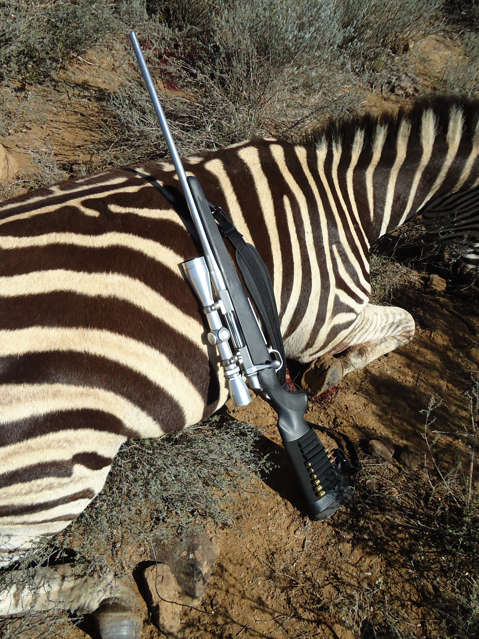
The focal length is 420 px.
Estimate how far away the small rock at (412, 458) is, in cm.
276.8
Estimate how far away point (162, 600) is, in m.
2.29
